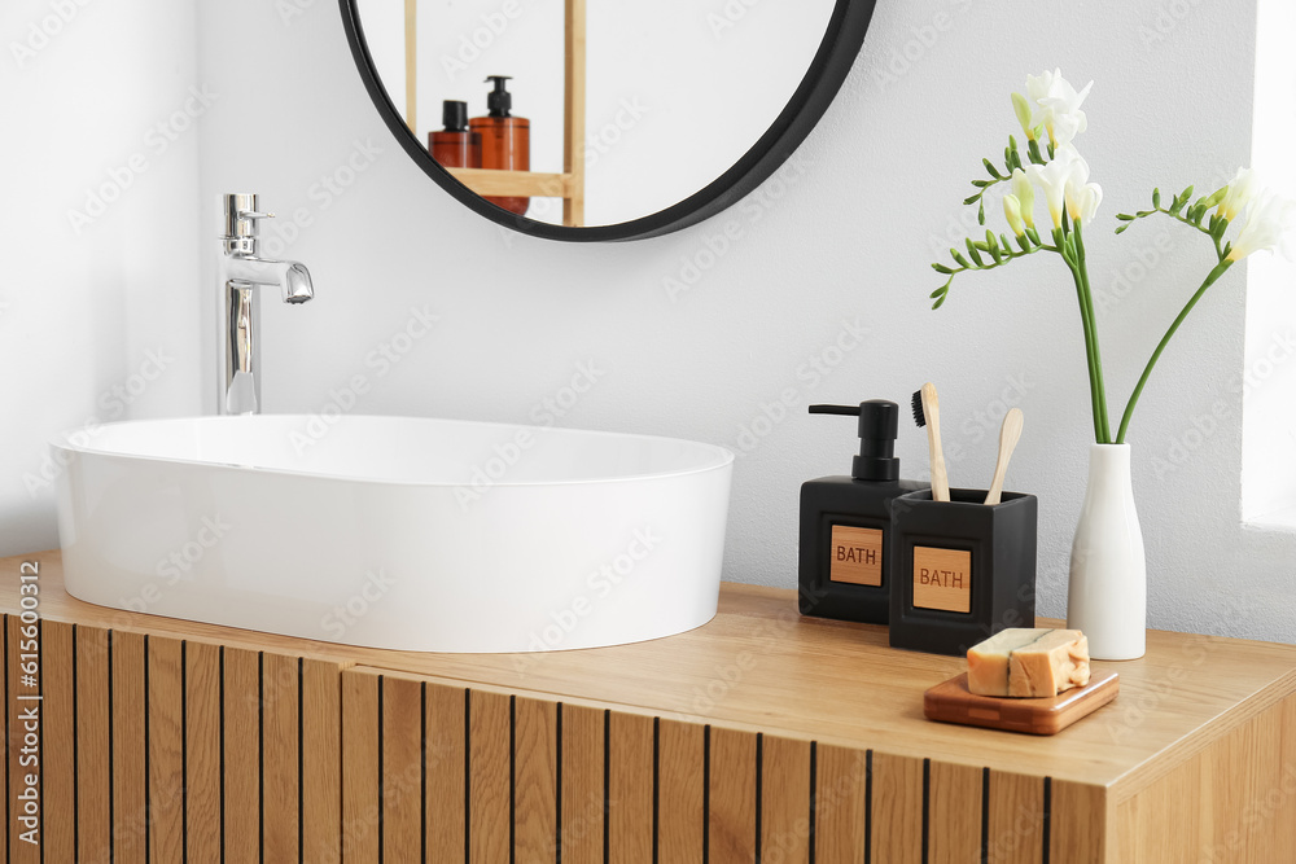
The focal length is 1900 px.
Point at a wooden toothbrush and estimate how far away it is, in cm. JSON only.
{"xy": [933, 438], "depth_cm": 140.3}
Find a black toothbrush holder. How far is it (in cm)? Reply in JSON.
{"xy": [960, 569], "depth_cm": 136.4}
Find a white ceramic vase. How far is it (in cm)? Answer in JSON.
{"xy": [1108, 561], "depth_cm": 137.3}
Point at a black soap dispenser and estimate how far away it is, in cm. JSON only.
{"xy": [853, 523], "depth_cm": 147.8}
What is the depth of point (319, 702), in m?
1.33
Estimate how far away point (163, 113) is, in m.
1.98
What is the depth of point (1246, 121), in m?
1.44
